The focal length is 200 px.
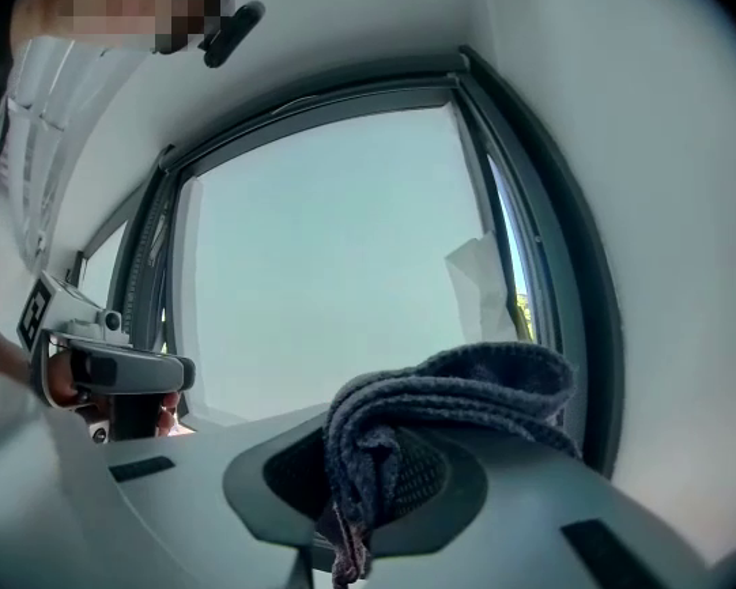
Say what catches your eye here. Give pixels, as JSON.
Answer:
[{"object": "bunched dark cloth", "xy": [470, 385]}]

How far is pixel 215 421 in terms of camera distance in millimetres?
415

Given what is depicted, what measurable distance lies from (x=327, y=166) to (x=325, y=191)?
0.07 m

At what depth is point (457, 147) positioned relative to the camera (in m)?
0.38

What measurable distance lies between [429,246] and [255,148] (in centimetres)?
50.6

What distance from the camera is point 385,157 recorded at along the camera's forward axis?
39.8cm

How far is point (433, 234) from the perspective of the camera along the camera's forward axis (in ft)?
1.20

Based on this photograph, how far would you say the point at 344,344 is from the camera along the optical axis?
372 millimetres

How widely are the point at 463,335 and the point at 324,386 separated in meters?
0.28

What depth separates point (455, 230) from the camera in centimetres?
36.1

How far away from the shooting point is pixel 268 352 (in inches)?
15.64

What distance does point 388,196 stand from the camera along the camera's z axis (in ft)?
1.27

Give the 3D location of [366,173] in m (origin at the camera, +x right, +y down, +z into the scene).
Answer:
(-0.003, -0.255, 0.401)

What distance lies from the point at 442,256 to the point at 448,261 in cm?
1.4

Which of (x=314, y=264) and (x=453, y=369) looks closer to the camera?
(x=453, y=369)

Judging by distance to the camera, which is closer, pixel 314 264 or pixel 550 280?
pixel 550 280

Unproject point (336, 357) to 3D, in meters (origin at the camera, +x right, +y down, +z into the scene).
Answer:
(-0.059, 0.118, 0.373)

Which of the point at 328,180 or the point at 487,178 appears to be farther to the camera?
the point at 328,180
